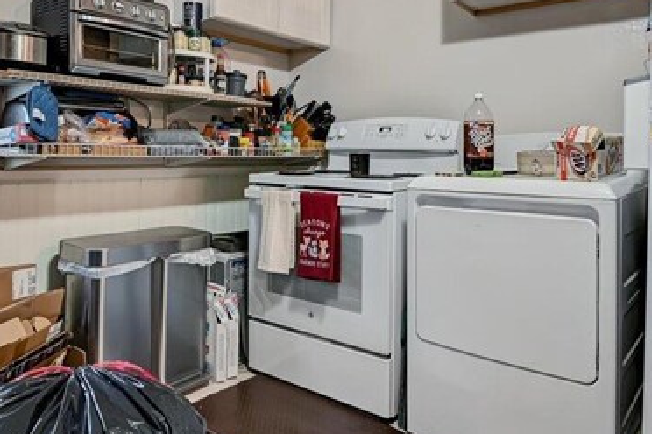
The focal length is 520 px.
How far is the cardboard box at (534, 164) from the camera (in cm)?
201.0
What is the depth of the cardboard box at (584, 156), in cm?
179.2
